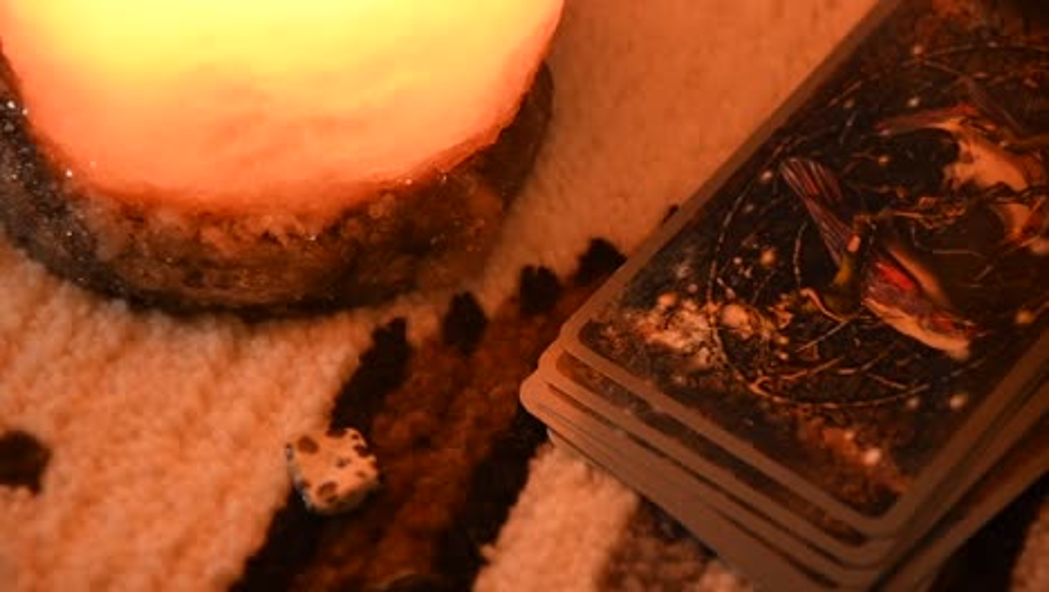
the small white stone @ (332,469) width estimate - 1.6 centimetres
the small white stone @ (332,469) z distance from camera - 37.9 centimetres
